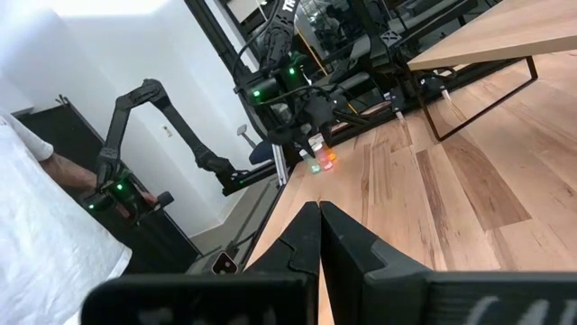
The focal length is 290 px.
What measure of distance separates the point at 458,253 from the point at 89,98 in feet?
9.10

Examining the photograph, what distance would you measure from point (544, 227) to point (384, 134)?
40.7cm

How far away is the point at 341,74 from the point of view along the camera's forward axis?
3.821 ft

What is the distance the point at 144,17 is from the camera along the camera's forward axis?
101.38 inches

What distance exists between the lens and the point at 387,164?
53.2 cm

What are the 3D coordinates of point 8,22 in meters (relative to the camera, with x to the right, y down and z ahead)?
(-2.066, -1.010, 2.100)

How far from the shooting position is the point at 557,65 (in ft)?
1.60

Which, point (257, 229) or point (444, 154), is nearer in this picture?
point (444, 154)

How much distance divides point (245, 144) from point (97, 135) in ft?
4.30

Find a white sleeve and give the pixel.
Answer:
[31, 141]

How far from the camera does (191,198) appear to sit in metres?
2.95

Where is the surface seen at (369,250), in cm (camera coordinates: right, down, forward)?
(1.7, 2.0, 6.8)

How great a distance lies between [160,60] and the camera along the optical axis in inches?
104.34

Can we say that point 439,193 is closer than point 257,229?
Yes

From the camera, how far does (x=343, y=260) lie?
0.231ft

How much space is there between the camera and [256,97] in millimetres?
542

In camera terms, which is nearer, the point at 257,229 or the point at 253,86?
the point at 253,86

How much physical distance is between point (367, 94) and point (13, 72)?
260.9 cm
